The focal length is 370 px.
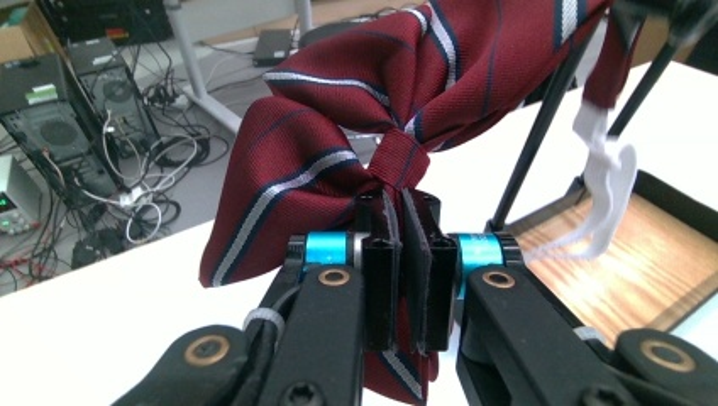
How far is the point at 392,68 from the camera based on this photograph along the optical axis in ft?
0.38

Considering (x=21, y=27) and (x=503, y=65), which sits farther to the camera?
(x=21, y=27)

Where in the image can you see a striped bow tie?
(371, 102)

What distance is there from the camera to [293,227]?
109 millimetres

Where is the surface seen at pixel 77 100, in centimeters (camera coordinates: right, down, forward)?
(-85.2, -31.0, 110.0)

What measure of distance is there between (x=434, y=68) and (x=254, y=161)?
0.06m

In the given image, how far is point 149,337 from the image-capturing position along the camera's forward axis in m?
0.22

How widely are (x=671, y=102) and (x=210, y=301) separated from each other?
52.5 centimetres

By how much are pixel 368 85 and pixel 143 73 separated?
2198 millimetres

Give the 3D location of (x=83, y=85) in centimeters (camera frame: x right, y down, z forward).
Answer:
(-89.9, -38.5, 119.0)

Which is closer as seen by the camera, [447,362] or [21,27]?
[447,362]

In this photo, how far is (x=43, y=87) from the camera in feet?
3.47

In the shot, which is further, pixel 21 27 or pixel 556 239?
pixel 21 27

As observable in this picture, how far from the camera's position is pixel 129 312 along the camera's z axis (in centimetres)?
24.0

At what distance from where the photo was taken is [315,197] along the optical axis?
0.349 ft

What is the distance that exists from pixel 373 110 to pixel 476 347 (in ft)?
0.24

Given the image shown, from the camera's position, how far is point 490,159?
347 millimetres

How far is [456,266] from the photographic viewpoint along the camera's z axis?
7.9cm
